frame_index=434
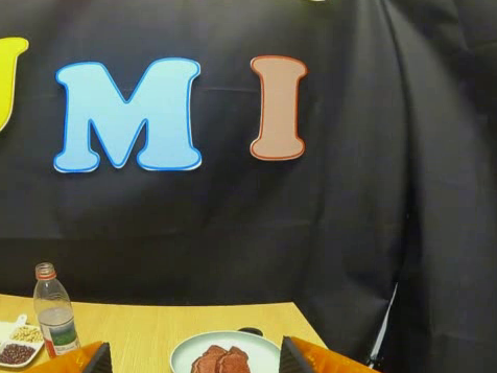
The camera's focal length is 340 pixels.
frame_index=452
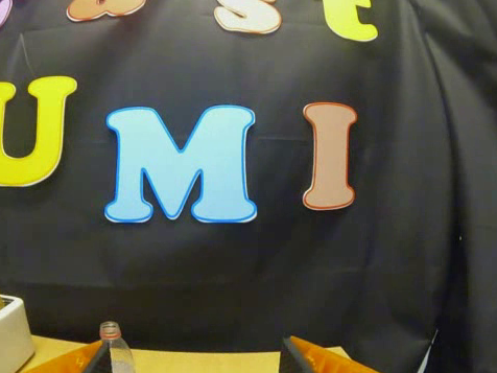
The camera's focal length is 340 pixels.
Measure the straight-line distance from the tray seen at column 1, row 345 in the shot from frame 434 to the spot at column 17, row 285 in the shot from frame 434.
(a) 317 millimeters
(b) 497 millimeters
(a)
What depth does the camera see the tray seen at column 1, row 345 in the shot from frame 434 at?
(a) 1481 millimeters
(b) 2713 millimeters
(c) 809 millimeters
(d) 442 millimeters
(d)
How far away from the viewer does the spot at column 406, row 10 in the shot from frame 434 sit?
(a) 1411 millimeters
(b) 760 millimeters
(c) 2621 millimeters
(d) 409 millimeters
(b)
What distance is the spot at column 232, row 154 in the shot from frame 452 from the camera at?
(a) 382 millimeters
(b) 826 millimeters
(b)
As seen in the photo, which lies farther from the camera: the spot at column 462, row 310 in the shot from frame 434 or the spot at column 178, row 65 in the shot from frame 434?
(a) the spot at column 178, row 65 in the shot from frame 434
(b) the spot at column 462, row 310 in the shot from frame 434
(a)
